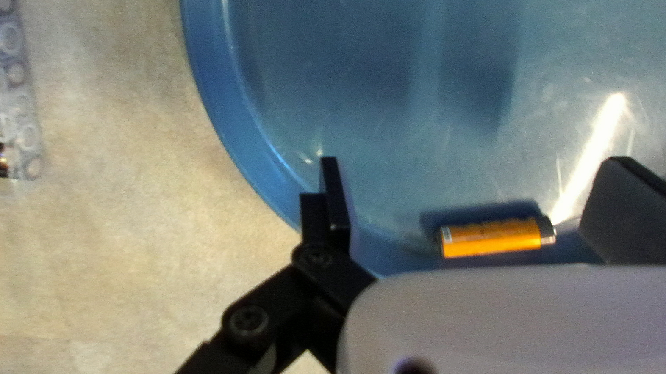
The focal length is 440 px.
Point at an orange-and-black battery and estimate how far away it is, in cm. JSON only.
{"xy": [511, 235], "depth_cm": 19.9}
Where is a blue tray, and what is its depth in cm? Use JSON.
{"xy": [457, 50], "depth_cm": 18.0}
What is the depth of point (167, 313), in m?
0.26
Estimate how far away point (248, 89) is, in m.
0.19
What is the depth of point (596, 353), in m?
0.07
